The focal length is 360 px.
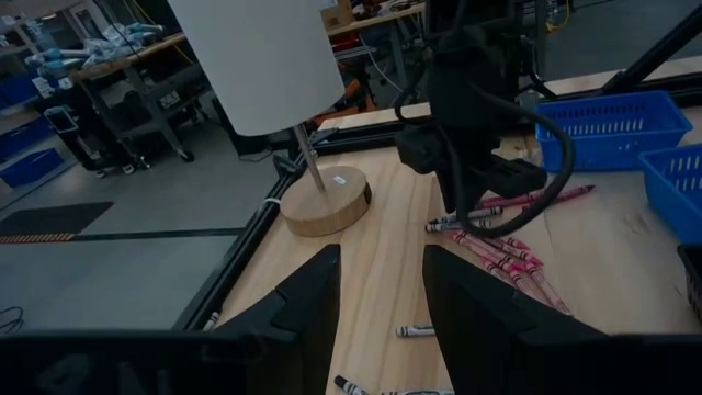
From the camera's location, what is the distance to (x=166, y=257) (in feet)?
7.044

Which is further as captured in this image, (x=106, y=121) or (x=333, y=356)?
(x=106, y=121)

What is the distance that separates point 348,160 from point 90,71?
334.7cm

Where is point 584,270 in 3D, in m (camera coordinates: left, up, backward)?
(-0.227, -0.068, -0.346)

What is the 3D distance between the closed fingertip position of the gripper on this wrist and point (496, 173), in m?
0.269

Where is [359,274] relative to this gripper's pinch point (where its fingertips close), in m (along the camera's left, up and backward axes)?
(0.003, -0.070, -0.319)

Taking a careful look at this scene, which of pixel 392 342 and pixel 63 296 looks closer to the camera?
pixel 392 342

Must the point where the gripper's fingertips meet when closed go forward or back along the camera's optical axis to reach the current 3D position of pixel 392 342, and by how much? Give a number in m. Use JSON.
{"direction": "forward", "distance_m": 0.233}

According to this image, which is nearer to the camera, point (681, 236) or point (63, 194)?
point (681, 236)

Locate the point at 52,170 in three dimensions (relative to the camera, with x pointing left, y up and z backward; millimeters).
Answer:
(3517, 353, -4101)

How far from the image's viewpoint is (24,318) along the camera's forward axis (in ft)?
6.636

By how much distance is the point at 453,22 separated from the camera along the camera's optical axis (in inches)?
11.44

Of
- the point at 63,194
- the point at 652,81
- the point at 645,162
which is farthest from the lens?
the point at 63,194

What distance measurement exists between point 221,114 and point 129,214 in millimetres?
1099

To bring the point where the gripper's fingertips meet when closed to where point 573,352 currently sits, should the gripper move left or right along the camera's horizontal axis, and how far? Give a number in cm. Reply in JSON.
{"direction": "right", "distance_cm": 1.8}

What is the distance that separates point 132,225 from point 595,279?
296.4cm

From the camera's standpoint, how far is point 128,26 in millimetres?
3275

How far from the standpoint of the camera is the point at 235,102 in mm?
409

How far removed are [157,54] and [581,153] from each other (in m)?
3.921

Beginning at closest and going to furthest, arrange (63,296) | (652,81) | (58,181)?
(652,81) < (63,296) < (58,181)

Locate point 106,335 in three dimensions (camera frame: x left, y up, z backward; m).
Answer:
(0.024, -0.013, -0.034)

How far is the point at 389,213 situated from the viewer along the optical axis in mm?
509

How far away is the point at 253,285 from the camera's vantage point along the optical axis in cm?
46.5

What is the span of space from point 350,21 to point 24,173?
156.74 inches

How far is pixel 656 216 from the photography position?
0.373m

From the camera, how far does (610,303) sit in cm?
31.2

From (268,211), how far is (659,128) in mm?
551
